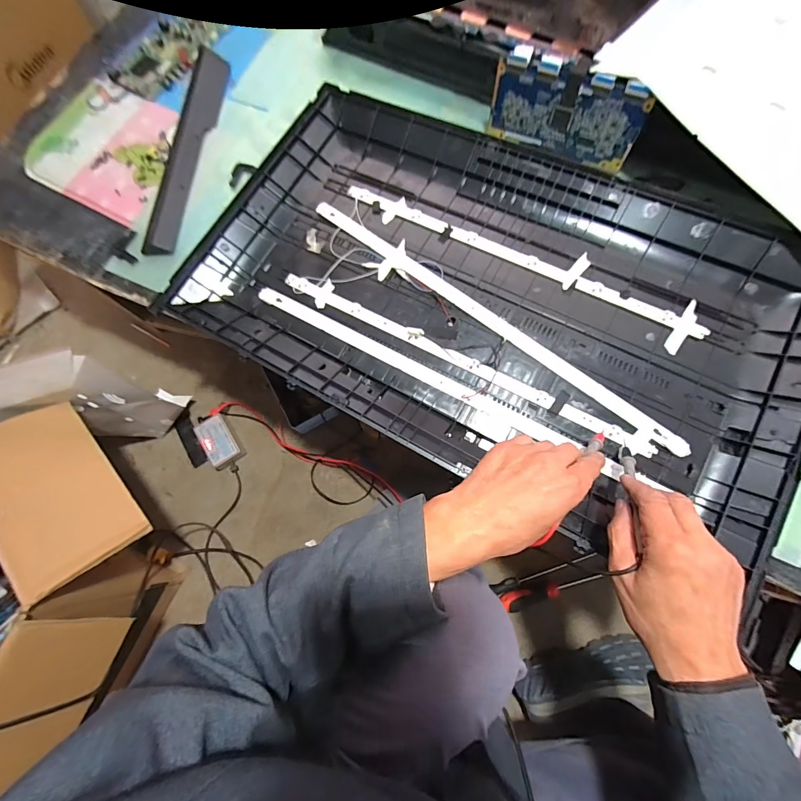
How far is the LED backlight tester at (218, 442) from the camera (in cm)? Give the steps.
Edge pixels: (204, 419), (230, 465)
True size ≈ 10.5 cm
Apparent size = √((230 - 204)² + (465 - 419)²) = 53 px
Focal length ≈ 380 px
Distance = focal length × true size / apparent size = 380 × 10.5 / 53 = 75.3 cm
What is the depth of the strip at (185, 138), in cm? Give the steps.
Edge pixels: (217, 54), (158, 255)
True size ≈ 32.7 cm
Apparent size = √((217 - 158)² + (255 - 54)²) = 209 px
Distance = focal length × true size / apparent size = 380 × 32.7 / 209 = 59.5 cm
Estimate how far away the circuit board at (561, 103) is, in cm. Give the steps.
Edge pixels: (493, 86), (640, 134)
True size ≈ 20.5 cm
Apparent size = √((640 - 493)² + (134 - 86)²) = 155 px
Distance = focal length × true size / apparent size = 380 × 20.5 / 155 = 50.3 cm
